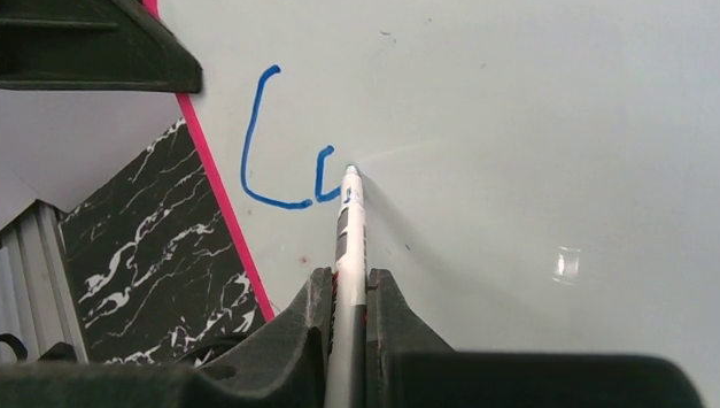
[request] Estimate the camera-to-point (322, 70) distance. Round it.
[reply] ~19 cm.
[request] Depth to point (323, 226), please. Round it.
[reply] ~22 cm.
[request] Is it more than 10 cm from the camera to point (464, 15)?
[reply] Yes.
